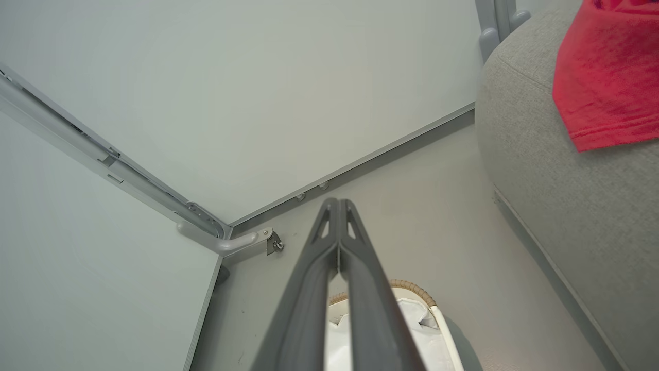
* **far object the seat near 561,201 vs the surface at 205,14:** The surface at 205,14.
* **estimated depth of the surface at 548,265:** 0.382 m.
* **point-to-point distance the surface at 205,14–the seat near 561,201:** 0.617 m.
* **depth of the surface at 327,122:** 0.634 m.
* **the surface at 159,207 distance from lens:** 0.661 m.
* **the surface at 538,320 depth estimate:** 0.347 m.
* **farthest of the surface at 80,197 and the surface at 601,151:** The surface at 80,197.
